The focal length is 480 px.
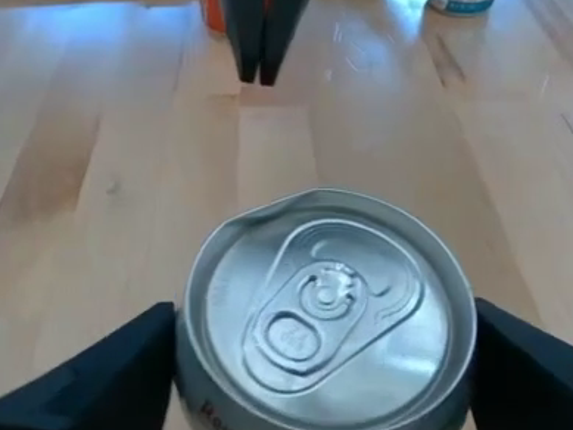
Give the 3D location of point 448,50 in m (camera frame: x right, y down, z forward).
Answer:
(0.121, -0.123, 0.373)

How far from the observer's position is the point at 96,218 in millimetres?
262

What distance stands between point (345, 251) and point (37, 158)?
0.263 metres

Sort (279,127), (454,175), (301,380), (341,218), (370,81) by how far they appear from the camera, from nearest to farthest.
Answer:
(301,380) < (341,218) < (454,175) < (279,127) < (370,81)

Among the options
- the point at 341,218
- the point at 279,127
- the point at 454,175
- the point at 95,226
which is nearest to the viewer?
the point at 341,218

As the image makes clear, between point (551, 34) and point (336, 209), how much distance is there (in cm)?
37.1

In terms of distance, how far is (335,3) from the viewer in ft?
1.373

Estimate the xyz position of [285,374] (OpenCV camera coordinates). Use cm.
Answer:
(0.0, 2.7, 8.1)

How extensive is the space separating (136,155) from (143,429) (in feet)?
0.788

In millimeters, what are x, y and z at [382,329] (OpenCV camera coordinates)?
(17, 21, 86)

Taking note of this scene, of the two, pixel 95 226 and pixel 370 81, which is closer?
pixel 95 226

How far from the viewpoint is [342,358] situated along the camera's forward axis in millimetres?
83

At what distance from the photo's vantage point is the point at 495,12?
1.340 ft

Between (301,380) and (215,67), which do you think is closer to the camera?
(301,380)

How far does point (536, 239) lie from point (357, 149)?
0.111 m

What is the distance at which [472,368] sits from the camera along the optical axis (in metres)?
0.086

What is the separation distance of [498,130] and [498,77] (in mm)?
59

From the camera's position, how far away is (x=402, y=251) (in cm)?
9.7

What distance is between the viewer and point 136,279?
0.774ft

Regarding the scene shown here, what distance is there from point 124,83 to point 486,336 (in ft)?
1.054

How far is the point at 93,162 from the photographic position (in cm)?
29.1

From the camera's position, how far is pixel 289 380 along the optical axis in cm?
8.0

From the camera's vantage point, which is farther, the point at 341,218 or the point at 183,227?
the point at 183,227
